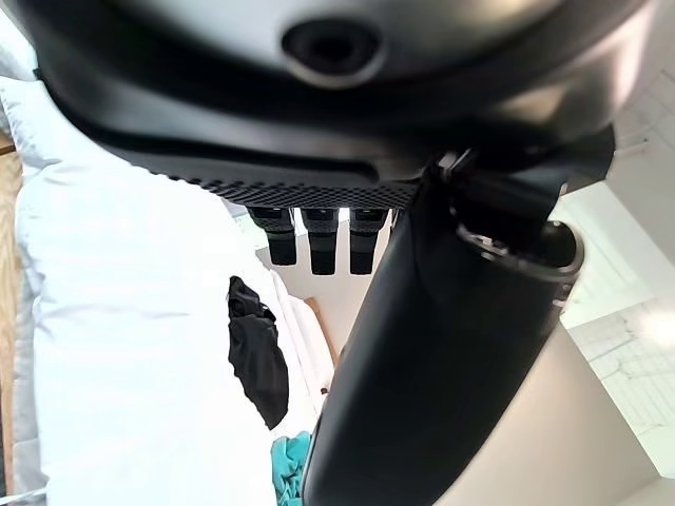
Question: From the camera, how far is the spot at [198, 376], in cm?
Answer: 51.7 cm.

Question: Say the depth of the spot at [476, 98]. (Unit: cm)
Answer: Somewhere near 5.0 cm.

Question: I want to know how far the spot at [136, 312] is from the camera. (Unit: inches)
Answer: Roughly 20.7 in from the viewpoint.

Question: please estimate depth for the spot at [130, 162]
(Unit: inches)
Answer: Roughly 2.5 in from the viewpoint.

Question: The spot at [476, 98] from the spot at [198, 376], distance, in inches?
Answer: Roughly 22.7 in in a straight line.

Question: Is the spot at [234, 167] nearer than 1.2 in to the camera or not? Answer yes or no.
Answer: No

